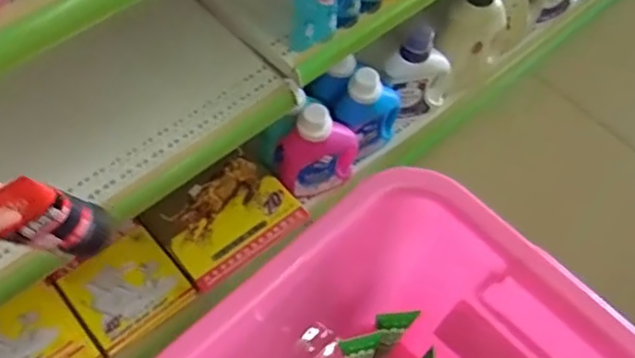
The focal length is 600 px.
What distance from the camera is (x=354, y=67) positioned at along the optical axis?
1.09 m

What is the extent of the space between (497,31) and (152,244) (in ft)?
2.60

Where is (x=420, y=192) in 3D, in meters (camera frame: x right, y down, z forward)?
(0.086, 0.011, 0.507)

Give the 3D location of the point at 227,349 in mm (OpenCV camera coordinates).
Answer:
(-70, 133, 471)

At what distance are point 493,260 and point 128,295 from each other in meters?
0.71

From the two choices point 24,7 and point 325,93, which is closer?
point 24,7

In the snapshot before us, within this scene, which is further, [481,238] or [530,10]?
[530,10]

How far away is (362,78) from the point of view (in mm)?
1036

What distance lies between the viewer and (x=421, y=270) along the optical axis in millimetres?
598

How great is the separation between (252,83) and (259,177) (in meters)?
0.30

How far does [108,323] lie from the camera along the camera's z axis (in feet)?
3.28

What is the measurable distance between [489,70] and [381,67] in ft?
0.98

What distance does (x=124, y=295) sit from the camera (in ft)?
3.37

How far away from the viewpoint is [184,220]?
3.565 ft

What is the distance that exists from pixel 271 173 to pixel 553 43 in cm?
80.8

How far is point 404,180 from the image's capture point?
497 millimetres

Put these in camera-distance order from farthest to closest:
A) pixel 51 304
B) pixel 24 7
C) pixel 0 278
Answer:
pixel 51 304, pixel 0 278, pixel 24 7

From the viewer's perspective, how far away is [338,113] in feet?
3.65

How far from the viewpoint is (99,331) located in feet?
3.26

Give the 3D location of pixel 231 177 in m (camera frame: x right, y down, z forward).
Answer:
(-0.163, -0.003, 1.136)

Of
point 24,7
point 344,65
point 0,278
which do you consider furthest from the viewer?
point 344,65

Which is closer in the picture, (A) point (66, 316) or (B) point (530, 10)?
(A) point (66, 316)

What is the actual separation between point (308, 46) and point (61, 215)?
48.1 cm
